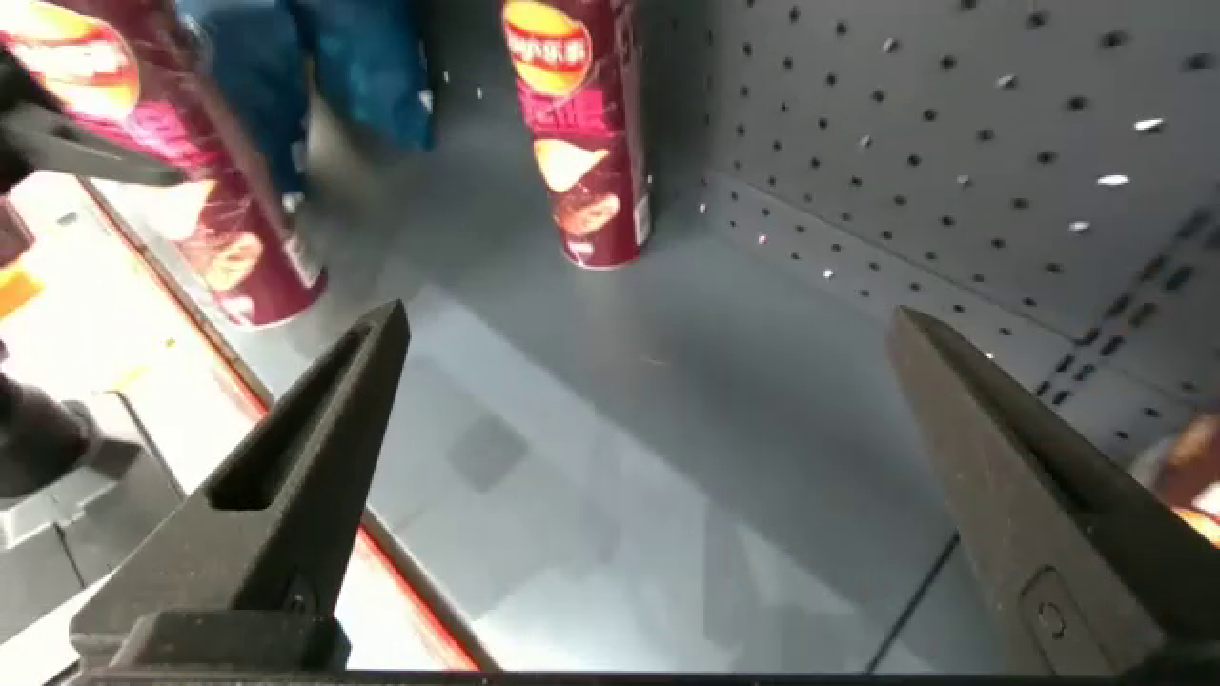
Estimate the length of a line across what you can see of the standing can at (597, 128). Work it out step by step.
Actual size: about 6.3 cm
Opposite edges: (531, 138), (641, 122)
Size in the image = sqrt((641 - 531)^2 + (138 - 122)^2) = 111 px
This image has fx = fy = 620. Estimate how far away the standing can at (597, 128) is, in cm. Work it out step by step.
Depth = focal length * actual size / size in the image = 620 * 6.3 / 111 = 35.2 cm
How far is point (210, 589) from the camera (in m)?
0.065
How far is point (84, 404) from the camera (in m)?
0.560
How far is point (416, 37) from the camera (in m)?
0.504
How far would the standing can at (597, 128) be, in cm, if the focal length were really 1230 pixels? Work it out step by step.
Depth = focal length * actual size / size in the image = 1230 * 6.3 / 111 = 69.8 cm
